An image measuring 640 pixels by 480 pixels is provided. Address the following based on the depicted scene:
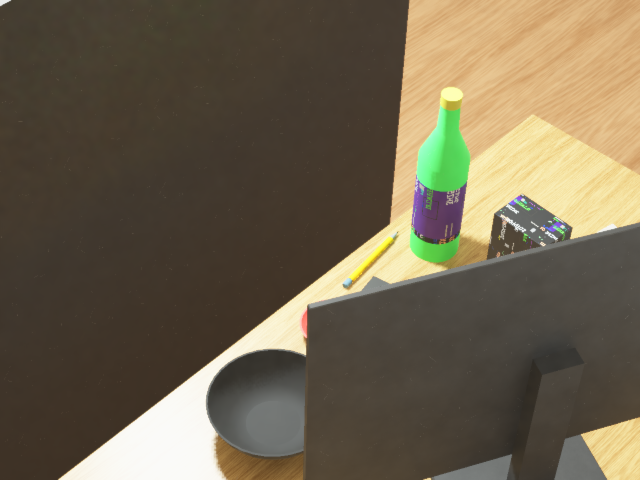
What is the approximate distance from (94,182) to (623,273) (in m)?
0.84

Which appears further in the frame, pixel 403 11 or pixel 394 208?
pixel 394 208

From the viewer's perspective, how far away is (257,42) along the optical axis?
2101mm

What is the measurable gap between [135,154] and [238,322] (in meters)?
0.59

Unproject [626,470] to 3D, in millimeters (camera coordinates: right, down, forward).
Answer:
(410, 309, 1784)

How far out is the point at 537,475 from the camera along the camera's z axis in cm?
169.7

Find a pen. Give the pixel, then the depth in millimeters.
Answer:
(368, 261), 2028 millimeters

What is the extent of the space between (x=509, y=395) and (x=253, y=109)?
79.2 centimetres

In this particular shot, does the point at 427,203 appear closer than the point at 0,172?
No

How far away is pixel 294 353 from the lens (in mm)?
1843

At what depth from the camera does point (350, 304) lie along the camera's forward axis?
137.0cm

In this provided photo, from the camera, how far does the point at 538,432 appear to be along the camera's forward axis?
162.4cm

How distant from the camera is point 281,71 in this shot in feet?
7.19

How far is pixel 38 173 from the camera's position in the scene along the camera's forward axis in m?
1.87

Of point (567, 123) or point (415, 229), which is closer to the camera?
point (415, 229)

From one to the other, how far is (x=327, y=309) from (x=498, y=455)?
43.6 cm

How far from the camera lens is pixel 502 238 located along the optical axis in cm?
188.8

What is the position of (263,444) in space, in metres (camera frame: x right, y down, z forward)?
(-0.076, 0.275, 1.794)
